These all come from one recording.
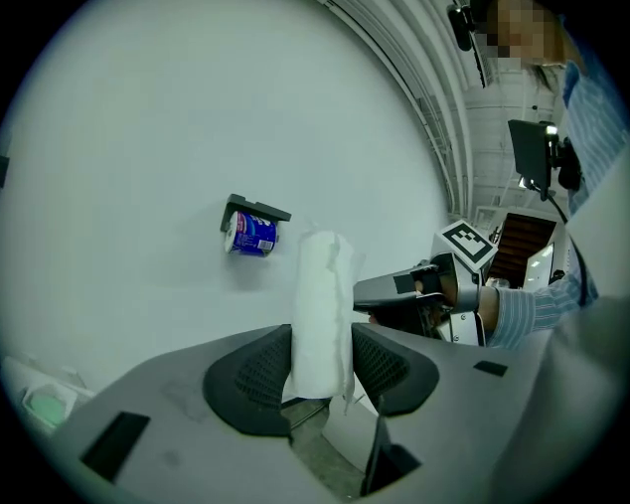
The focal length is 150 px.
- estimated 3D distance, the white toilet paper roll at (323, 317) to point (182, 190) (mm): 455
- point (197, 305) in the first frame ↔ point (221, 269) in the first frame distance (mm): 136
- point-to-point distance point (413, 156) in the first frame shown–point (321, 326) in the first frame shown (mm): 1591
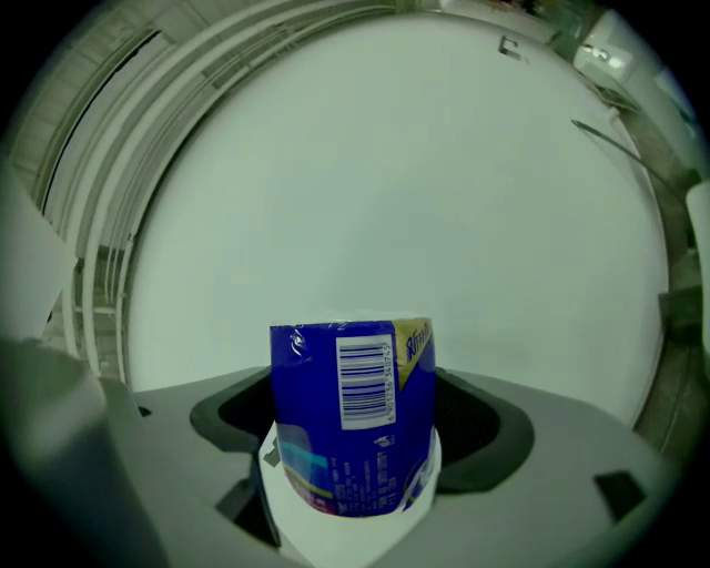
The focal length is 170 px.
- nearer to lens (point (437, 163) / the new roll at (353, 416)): new roll at (353, 416)
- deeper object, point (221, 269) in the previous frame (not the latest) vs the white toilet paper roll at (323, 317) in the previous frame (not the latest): point (221, 269) in the previous frame (not the latest)
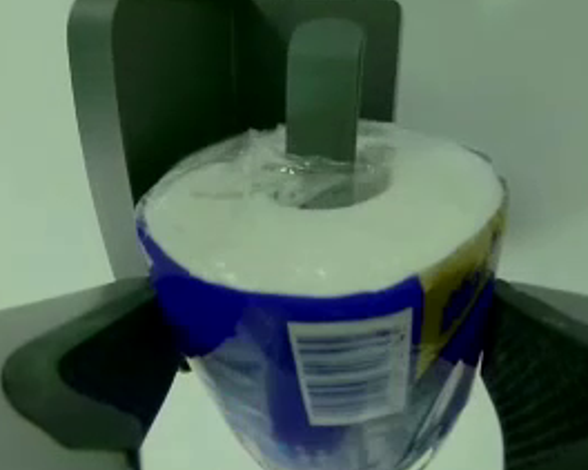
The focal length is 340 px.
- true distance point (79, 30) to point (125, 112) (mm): 27
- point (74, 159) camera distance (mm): 244
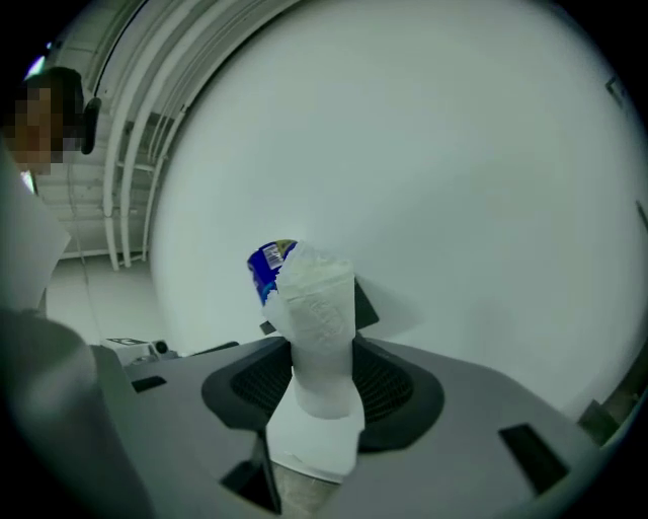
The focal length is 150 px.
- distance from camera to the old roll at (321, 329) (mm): 90
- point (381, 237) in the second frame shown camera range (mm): 230
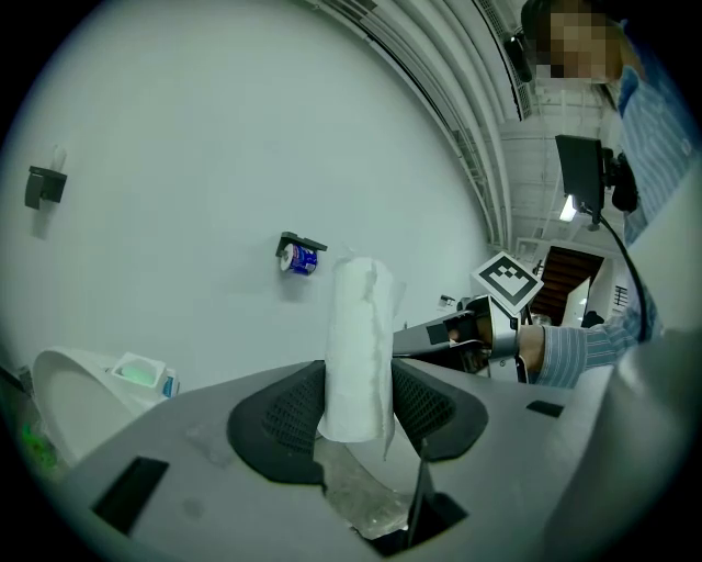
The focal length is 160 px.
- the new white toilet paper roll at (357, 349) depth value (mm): 91
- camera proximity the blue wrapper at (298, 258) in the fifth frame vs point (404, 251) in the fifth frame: blue wrapper at (298, 258) in the fifth frame
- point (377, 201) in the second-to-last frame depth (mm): 227
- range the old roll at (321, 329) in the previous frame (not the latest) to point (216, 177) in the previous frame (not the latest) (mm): 593
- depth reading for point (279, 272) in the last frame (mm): 639
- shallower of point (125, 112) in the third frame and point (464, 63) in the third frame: point (125, 112) in the third frame
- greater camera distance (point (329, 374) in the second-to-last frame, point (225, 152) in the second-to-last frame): point (225, 152) in the second-to-last frame
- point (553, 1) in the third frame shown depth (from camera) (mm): 96
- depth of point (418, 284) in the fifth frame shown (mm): 1327
